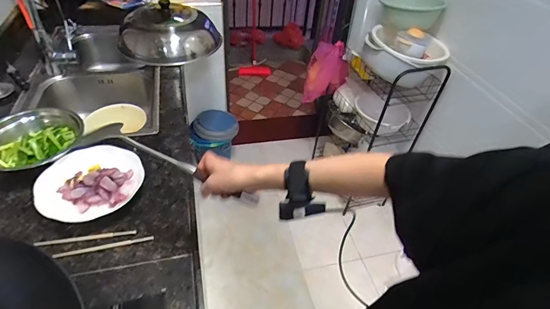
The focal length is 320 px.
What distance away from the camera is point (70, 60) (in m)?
1.065

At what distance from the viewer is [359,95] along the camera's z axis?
162.7 cm

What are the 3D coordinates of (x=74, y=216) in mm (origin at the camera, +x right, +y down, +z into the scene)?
(-397, 124, 643)

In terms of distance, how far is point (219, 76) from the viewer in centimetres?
169.3

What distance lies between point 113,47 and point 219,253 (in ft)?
3.164

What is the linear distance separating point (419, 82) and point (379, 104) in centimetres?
32.9

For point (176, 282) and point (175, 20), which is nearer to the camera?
point (176, 282)

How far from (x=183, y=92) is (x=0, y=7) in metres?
0.728

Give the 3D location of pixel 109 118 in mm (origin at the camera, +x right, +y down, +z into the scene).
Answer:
(-555, -121, 1086)

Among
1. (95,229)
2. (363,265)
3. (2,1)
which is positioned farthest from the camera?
(363,265)

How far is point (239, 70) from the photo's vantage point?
2.643 metres

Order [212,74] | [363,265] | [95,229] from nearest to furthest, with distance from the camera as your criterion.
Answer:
1. [95,229]
2. [363,265]
3. [212,74]

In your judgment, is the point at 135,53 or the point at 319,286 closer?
the point at 135,53

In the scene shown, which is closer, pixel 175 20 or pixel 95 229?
pixel 95 229

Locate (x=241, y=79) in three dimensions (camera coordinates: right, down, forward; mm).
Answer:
(-272, -612, 2648)

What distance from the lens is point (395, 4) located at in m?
1.331

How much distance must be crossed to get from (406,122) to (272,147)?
85.9 centimetres

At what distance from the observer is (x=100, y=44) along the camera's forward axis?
1298 mm

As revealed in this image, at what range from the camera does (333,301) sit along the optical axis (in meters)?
1.343

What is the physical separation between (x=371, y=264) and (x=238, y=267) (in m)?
0.613

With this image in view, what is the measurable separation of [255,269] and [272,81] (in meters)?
1.765

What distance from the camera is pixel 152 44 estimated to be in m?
1.170

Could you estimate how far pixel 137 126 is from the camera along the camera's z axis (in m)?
1.120
